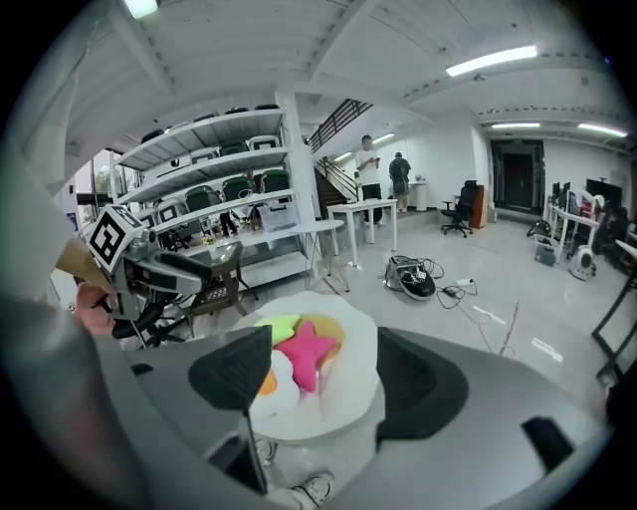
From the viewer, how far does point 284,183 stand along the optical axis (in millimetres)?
1471

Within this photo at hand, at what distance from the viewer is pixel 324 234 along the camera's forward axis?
250.5cm

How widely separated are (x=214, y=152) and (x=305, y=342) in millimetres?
1925

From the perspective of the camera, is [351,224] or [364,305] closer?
[364,305]

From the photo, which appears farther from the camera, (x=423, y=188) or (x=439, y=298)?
(x=423, y=188)

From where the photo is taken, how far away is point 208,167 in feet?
3.836

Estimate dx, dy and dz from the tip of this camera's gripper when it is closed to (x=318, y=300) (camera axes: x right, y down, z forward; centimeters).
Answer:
(-1.7, 26.9, 93.7)

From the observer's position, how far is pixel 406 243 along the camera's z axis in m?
2.417

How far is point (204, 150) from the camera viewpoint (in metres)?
1.158

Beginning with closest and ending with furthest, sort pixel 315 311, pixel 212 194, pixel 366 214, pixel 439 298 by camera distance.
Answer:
1. pixel 315 311
2. pixel 439 298
3. pixel 212 194
4. pixel 366 214

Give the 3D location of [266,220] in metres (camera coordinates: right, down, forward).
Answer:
(-0.629, -0.387, 1.601)

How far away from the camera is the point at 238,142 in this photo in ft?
4.079

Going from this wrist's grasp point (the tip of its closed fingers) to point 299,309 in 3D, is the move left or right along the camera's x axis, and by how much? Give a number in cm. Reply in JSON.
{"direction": "left", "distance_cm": 15.4}

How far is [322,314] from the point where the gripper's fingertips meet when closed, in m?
0.888

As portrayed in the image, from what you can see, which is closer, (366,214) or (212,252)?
(212,252)

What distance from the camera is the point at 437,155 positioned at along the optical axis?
9.426 feet

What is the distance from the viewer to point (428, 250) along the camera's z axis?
203.1cm

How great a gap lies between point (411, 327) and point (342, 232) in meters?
1.863

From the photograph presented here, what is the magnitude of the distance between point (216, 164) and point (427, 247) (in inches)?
117.85

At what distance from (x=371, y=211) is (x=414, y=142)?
3136 mm

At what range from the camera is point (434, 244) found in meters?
2.195

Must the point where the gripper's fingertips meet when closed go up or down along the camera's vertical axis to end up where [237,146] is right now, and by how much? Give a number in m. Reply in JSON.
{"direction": "up", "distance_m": 1.188}

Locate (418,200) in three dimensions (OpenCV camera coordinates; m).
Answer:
(2.702, -1.533, 3.674)

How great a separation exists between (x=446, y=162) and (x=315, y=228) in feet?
13.270

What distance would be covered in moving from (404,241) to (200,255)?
2954 mm

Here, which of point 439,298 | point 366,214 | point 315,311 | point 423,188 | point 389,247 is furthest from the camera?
point 423,188

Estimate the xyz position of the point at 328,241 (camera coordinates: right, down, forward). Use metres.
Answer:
(0.112, -0.233, 2.551)
